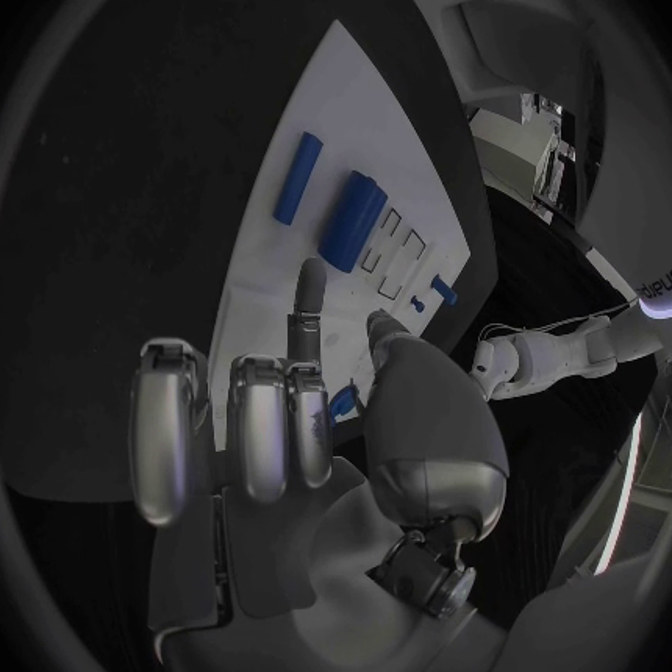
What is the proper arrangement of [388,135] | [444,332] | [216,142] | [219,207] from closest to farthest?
[216,142] < [219,207] < [388,135] < [444,332]

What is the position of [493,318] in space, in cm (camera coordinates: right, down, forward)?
(98.9, -9.2, 111.9)

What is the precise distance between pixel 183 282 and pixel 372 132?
0.575 feet

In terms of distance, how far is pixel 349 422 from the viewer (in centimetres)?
49.7

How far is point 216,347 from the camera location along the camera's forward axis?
0.542ft

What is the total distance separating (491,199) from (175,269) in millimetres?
1760

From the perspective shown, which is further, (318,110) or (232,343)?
(232,343)

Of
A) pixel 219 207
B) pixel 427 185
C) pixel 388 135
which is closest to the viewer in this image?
pixel 219 207

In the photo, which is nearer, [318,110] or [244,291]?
[318,110]

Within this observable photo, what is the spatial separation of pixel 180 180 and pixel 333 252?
4.51 inches

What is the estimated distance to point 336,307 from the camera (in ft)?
0.76

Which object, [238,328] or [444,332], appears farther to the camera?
[444,332]

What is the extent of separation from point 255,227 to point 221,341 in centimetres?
7.9

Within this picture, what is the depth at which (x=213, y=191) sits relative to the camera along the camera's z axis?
110mm

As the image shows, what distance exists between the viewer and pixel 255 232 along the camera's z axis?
0.14m

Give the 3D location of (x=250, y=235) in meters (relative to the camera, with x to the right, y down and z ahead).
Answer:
(-0.060, -0.058, 0.137)

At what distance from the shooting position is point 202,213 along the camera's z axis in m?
0.11

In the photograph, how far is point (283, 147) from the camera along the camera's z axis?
11.6cm

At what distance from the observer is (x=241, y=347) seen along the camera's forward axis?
171mm

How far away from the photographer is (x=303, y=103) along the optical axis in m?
0.10

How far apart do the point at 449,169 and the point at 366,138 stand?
0.14m

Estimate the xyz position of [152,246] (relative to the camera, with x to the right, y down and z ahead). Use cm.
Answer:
(-12.1, -4.8, 10.2)

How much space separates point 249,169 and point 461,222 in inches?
12.48
